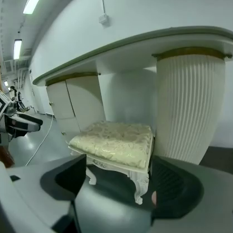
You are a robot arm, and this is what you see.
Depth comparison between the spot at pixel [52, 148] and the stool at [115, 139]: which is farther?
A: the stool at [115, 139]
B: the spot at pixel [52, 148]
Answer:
B
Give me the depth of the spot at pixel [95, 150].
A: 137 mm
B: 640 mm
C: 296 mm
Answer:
C
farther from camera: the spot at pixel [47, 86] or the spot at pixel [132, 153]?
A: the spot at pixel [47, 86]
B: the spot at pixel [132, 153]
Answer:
A
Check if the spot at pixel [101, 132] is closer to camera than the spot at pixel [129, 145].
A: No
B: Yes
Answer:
A
